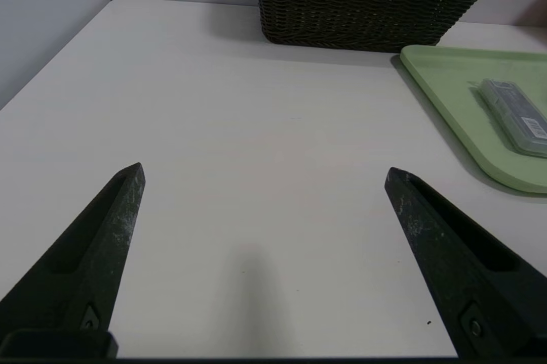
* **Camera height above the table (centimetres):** 17
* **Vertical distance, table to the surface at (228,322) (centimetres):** 0
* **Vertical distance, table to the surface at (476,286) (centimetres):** 11
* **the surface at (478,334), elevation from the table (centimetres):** 10
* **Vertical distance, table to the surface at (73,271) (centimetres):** 10
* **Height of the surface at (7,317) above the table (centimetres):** 11
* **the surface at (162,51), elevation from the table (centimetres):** 0
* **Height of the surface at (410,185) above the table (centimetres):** 10
